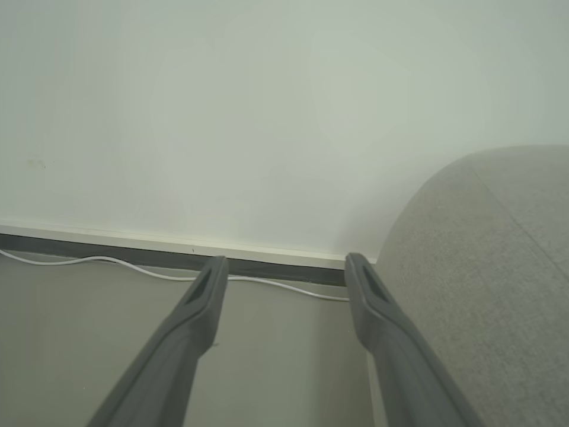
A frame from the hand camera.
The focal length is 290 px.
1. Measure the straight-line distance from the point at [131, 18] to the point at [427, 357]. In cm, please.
45
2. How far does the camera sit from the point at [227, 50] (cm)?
37
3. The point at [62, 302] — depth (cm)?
51
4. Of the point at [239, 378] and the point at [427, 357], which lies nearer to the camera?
point at [427, 357]
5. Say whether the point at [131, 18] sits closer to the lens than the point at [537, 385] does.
No
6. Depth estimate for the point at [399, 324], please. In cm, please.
7
